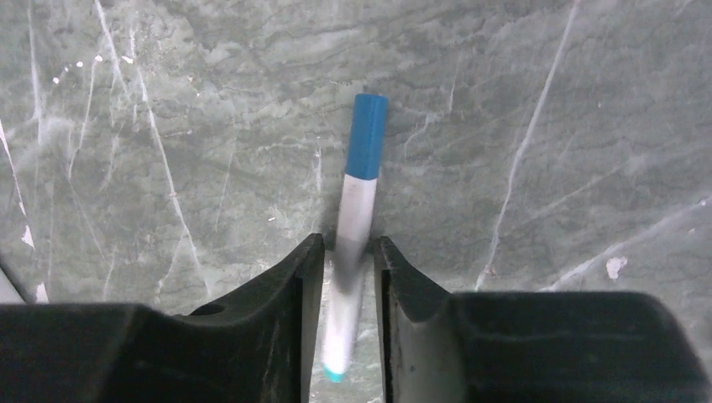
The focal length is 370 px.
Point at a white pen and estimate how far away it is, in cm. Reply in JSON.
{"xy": [356, 201], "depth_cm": 14.3}
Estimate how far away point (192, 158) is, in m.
0.151
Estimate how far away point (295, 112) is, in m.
0.142
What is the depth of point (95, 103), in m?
0.148
